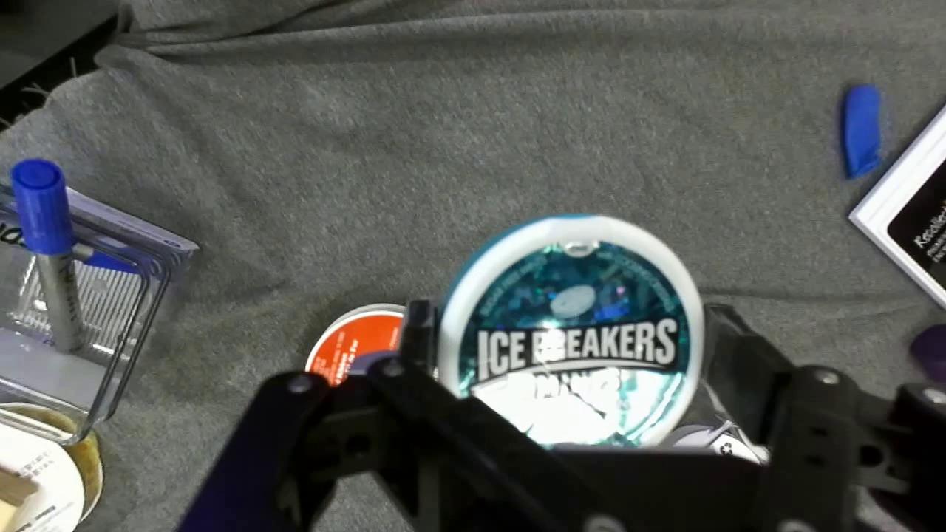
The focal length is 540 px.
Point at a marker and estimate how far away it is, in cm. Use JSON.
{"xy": [52, 254], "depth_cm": 24.1}
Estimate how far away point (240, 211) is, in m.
0.357
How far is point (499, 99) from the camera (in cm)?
36.2
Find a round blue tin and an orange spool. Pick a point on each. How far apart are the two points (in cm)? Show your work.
Round blue tin: pixel (573, 299), depth ~ 15.4 cm
Orange spool: pixel (346, 345), depth ~ 35.6 cm
Difference across the image ~ 11.9 cm
Depth difference = 35.6 - 15.4 = 20.2 cm
Distance = sqrt(difference across the image**2 + depth difference**2) = sqrt(11.9**2 + 20.2**2) = 23.4 cm
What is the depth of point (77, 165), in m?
0.340
